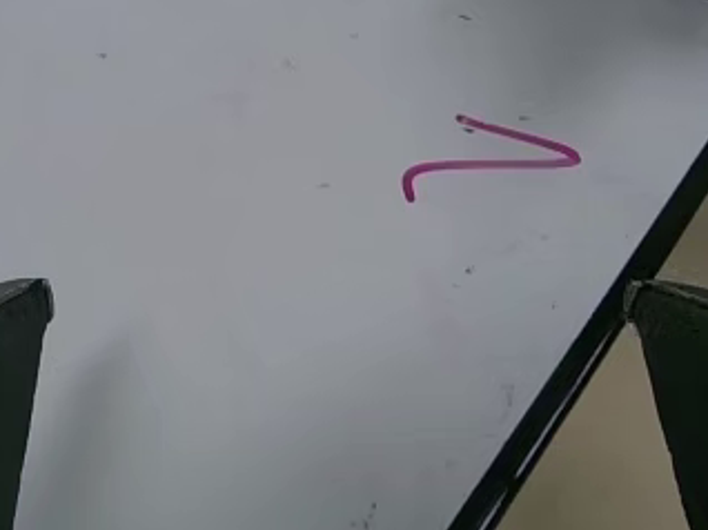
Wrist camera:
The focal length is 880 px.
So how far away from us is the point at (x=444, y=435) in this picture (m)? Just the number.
0.126
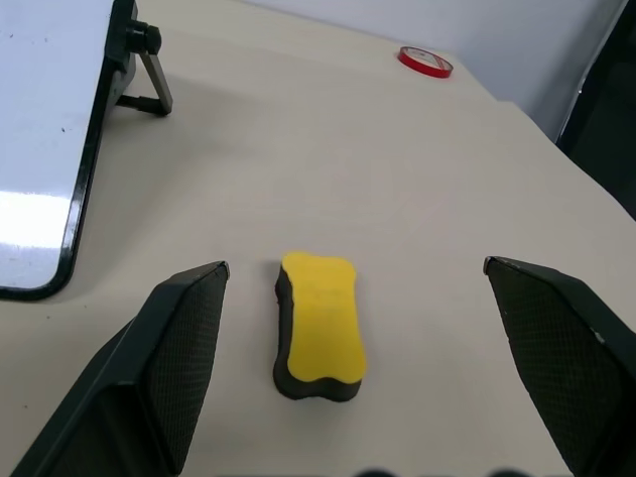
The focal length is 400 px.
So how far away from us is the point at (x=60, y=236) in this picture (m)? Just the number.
0.161
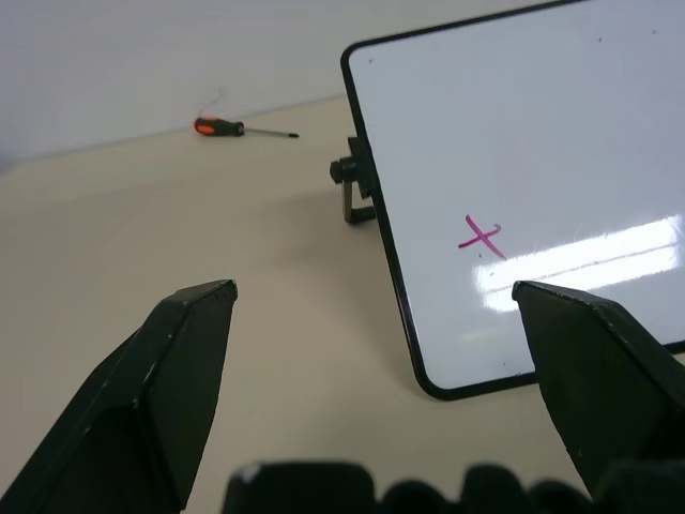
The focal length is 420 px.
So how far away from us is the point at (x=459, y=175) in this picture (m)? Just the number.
0.219
